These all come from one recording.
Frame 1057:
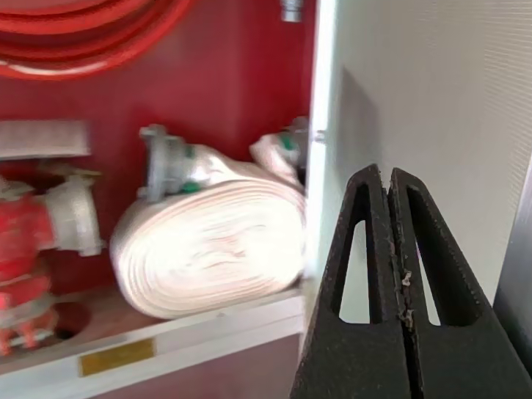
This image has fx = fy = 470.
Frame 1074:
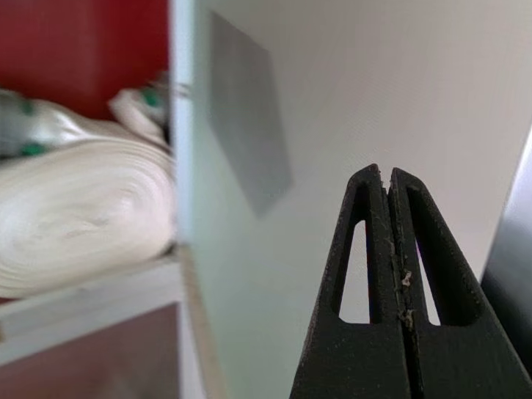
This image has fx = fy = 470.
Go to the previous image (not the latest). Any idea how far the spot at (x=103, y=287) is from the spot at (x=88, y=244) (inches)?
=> 6.8 inches.
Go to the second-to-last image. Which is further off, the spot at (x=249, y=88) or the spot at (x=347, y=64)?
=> The spot at (x=249, y=88).
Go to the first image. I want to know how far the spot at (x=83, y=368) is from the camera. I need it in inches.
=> 26.3 inches.
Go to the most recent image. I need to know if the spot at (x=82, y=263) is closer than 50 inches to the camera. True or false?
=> True.
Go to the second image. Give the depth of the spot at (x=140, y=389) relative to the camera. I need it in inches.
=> 31.9 inches.
